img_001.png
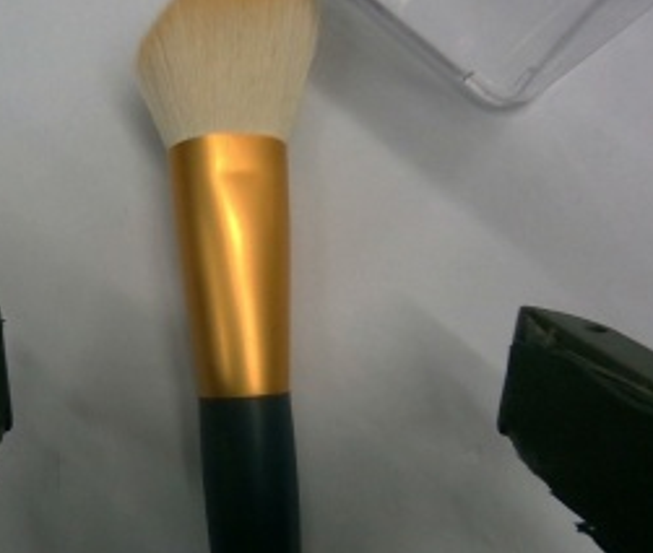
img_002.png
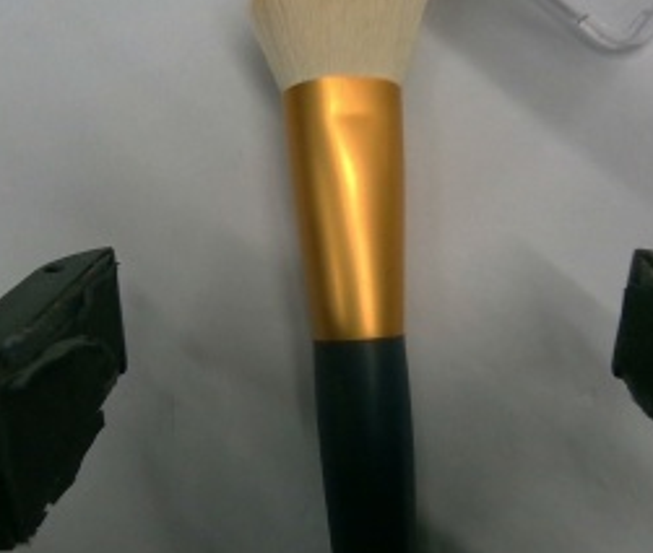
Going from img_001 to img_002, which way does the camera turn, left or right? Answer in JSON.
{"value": "left"}

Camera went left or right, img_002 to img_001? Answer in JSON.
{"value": "right"}

